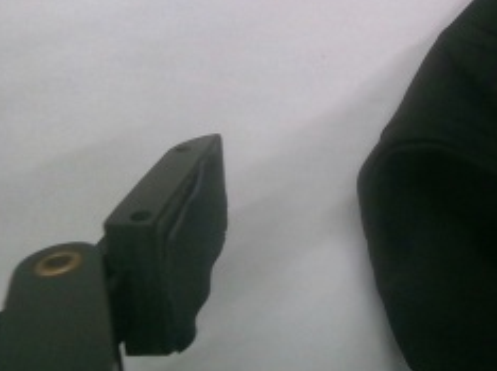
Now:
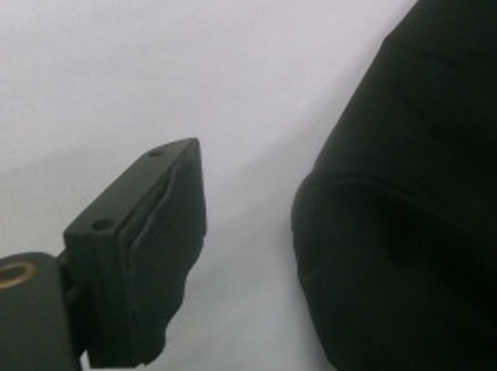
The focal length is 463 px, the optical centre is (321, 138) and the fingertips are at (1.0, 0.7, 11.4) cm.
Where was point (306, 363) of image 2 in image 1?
[378, 345]
